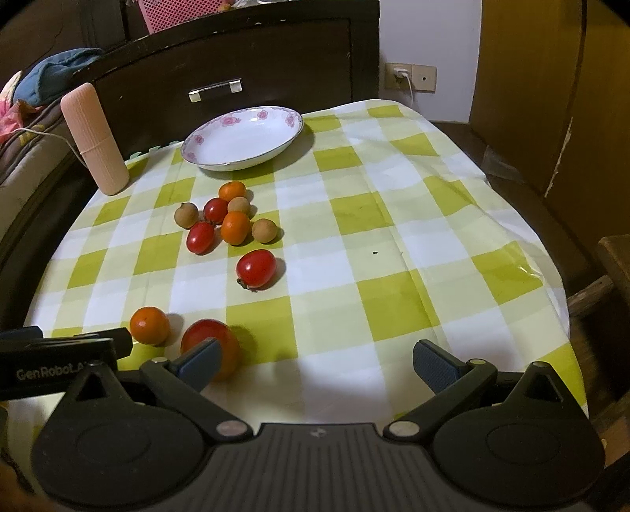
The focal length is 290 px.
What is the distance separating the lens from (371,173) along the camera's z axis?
0.346 meters

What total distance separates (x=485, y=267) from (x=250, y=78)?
0.450m

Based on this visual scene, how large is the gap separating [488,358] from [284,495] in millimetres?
207

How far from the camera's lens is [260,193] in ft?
1.125

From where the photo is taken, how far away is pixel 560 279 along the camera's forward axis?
231 millimetres

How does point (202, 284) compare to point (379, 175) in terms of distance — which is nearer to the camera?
point (202, 284)

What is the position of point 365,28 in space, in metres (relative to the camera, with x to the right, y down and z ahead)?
(0.078, -0.398, 0.346)

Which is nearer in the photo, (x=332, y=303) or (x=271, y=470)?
(x=271, y=470)

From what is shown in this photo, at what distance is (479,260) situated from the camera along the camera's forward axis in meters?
0.248

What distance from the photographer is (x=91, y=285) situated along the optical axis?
268mm

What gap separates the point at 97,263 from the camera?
0.953ft

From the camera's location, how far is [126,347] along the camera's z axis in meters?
0.144

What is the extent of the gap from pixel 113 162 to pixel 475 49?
1064 millimetres

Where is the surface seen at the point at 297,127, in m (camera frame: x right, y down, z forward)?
(-0.029, -0.212, 0.386)

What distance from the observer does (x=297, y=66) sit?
39.7 centimetres

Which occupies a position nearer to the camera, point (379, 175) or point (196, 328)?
point (196, 328)

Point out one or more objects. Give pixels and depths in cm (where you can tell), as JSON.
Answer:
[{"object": "tablecloth", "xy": [394, 244], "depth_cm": 27.3}, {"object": "tall pink ribbed container", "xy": [94, 140], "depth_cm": 30.4}, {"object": "larger red-orange fruit", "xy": [228, 348]}]

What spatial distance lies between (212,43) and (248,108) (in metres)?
0.141
